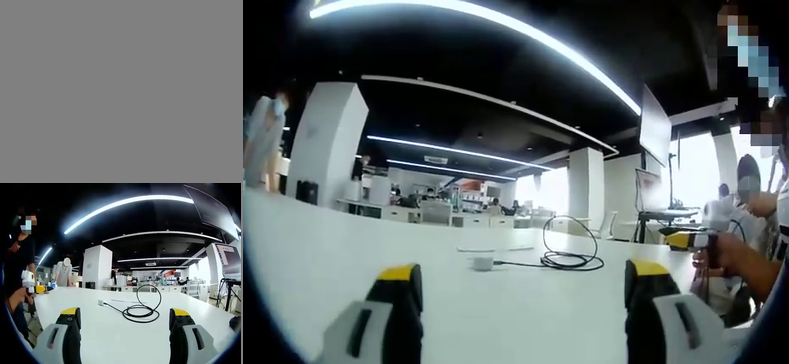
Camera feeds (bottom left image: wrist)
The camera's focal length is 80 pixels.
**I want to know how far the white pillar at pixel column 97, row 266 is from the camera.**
Somewhere near 3.35 m.

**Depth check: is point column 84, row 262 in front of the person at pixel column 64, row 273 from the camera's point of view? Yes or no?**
No

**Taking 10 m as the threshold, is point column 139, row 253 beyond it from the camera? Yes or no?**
No

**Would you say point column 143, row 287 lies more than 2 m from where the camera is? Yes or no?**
Yes

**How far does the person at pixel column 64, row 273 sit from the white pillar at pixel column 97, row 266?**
roughly 1.87 m

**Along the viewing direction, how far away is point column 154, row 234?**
That's 2.99 m.

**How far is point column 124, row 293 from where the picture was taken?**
1.08 m or so.

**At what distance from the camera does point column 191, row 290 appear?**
The depth is 1.79 m.

